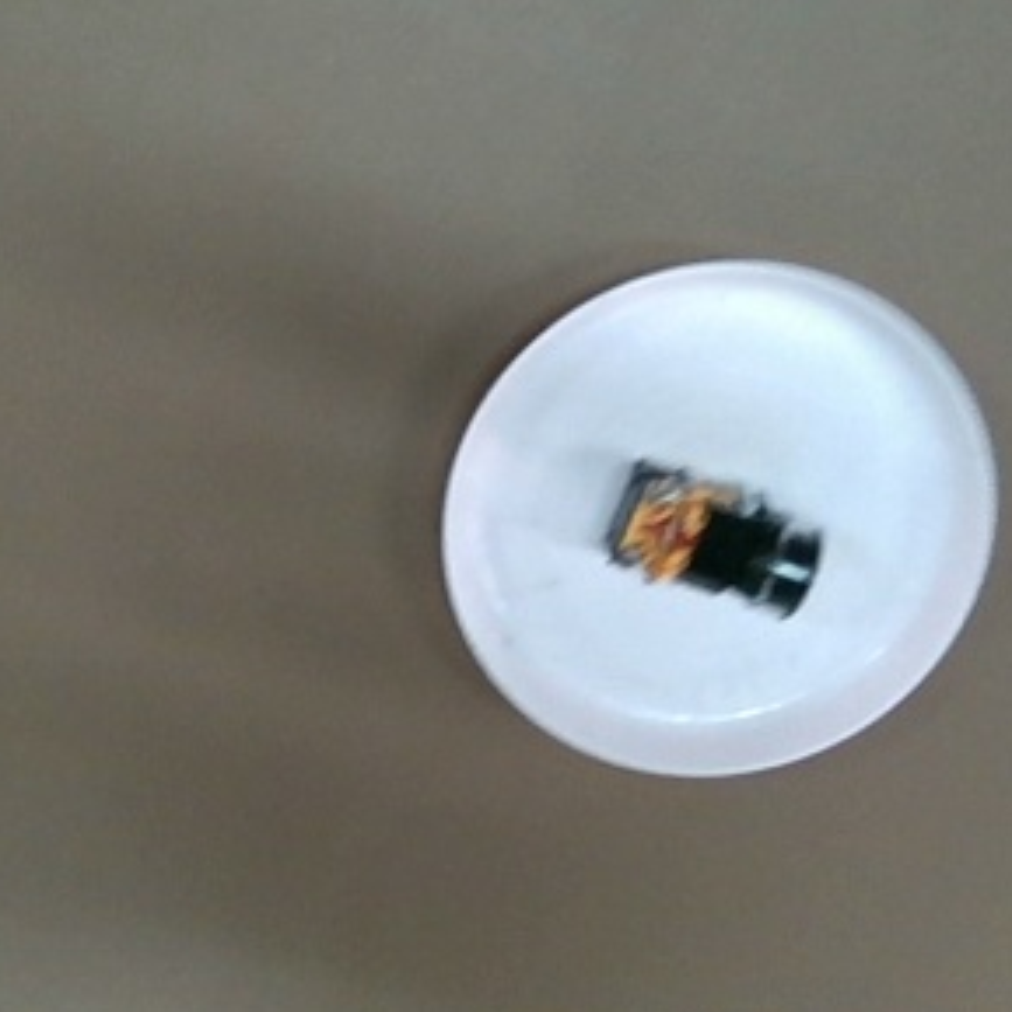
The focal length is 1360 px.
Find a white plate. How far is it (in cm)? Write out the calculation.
Pixel: (775, 379)
Opposite edges: (446, 520), (992, 520)
Apparent size = 992 - 446 = 546 px
Physical size ≈ 18.4 cm
Depth = focal length · physical size / apparent size = 1360 · 18.4 / 546 = 45.8 cm
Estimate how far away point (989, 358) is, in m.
0.452
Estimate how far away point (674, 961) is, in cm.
53.6
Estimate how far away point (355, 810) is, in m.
0.524
